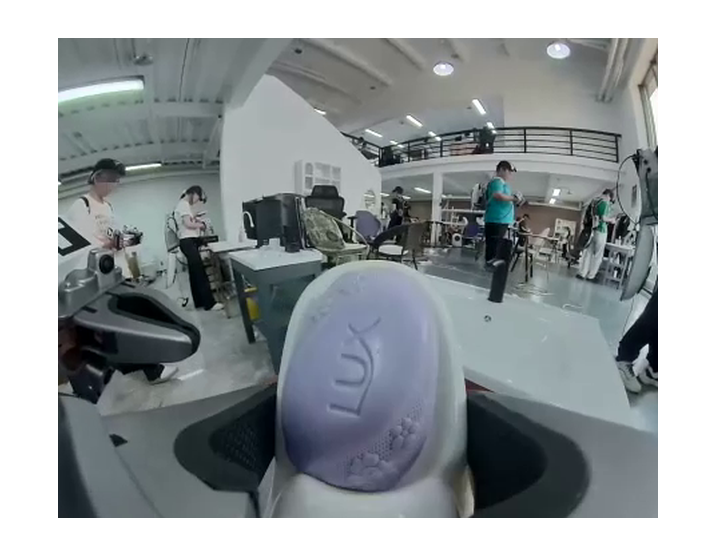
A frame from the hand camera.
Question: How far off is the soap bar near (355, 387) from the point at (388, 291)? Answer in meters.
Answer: 0.037

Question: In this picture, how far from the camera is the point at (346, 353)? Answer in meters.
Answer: 0.066

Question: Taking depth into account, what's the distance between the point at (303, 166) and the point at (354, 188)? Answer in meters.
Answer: 1.468

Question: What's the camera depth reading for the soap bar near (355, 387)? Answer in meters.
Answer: 0.060

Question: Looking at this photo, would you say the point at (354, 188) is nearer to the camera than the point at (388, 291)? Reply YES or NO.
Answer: NO

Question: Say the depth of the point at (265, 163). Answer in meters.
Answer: 3.037

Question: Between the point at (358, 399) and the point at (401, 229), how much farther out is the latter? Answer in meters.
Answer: 1.609

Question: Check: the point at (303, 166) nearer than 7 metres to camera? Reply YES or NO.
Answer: YES

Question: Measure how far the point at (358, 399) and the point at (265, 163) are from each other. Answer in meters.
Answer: 3.869

